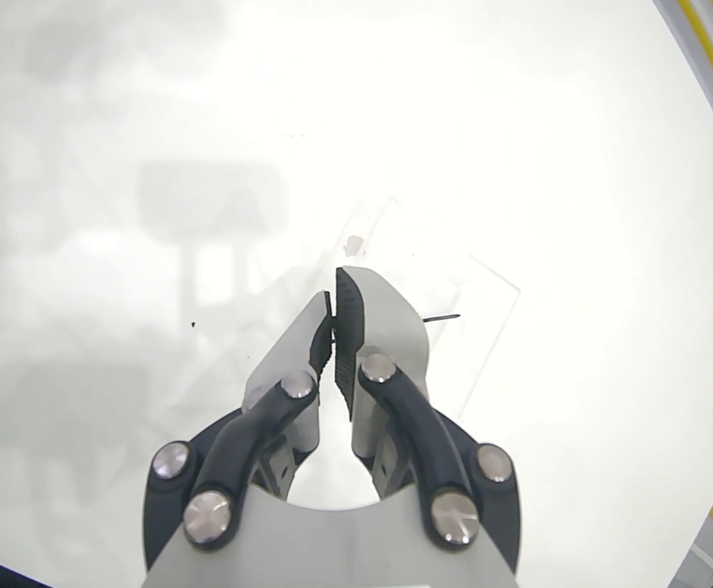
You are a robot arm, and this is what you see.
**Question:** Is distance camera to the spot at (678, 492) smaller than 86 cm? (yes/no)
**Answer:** yes

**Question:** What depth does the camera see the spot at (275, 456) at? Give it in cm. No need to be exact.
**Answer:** 8 cm

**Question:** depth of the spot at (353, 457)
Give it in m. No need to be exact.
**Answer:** 0.21 m

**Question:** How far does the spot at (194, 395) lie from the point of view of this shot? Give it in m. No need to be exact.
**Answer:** 0.18 m

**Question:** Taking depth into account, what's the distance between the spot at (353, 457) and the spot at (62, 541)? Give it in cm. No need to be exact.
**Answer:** 16 cm

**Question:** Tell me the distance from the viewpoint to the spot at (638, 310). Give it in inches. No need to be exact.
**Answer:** 12 in

